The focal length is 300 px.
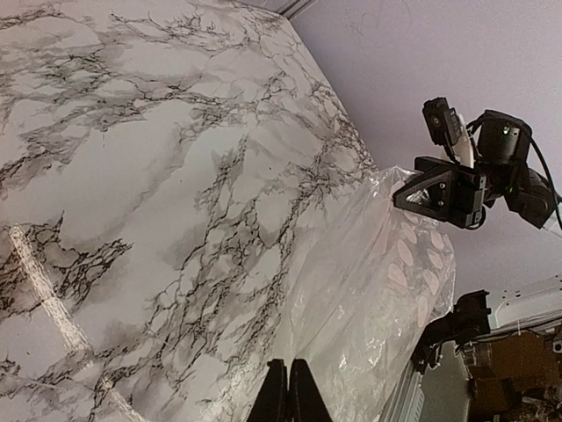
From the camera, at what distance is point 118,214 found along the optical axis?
202 mm

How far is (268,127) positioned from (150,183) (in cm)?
19.7

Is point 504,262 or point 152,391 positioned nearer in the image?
point 152,391

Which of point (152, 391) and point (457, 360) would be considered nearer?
point (152, 391)

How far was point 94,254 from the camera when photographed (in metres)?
0.178

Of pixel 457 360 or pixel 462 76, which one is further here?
pixel 457 360

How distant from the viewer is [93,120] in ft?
0.669

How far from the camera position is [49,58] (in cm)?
17.9

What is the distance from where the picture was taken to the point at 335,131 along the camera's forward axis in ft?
1.761

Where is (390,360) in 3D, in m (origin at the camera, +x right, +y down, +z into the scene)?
(0.108, 0.150, 0.272)

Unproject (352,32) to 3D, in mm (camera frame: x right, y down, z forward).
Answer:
(151, -421, 579)

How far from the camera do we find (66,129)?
0.184m

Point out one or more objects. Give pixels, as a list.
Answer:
- bag (369, 290)

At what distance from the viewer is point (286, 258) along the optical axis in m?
0.326

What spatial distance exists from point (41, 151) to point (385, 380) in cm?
36.8

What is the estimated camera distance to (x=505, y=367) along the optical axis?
6.238ft

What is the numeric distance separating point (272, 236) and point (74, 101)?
23.9cm

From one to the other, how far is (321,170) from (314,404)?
0.404m
